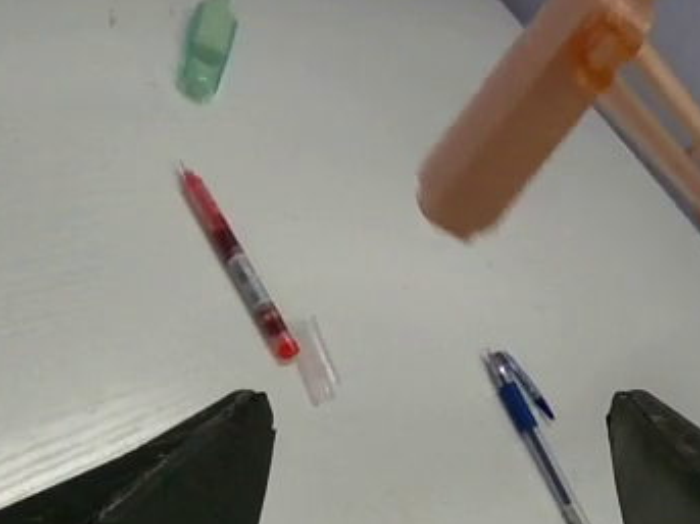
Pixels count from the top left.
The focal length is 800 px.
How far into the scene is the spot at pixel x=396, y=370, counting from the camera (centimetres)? Looks like 42 centimetres.
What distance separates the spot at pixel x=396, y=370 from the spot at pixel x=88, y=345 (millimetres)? Somewhere around 151 millimetres.
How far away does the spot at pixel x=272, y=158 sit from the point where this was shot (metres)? Its depth is about 0.48 metres.
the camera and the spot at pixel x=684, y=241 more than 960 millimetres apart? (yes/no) no
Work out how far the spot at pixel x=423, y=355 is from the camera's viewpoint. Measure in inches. Maybe 17 inches.
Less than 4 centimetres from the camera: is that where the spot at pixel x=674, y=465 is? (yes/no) no
